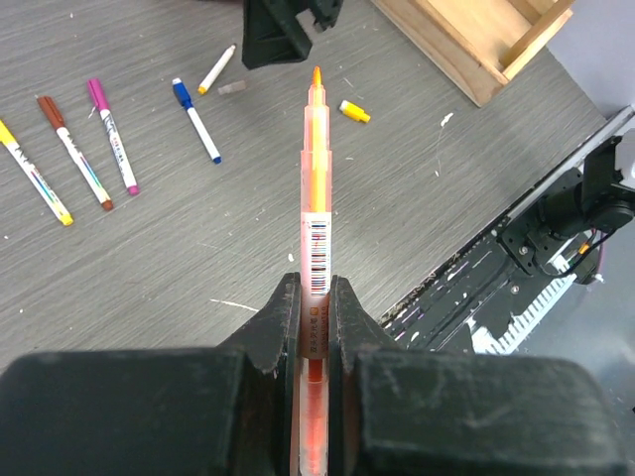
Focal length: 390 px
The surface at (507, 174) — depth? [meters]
0.557 meters.

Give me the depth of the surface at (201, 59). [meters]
0.472 meters.

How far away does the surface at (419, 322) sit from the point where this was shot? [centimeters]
45.7 centimeters.

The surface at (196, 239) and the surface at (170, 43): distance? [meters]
0.249 meters.

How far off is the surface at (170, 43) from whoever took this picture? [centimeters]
46.6 centimeters.

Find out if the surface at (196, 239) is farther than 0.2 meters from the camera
Yes.

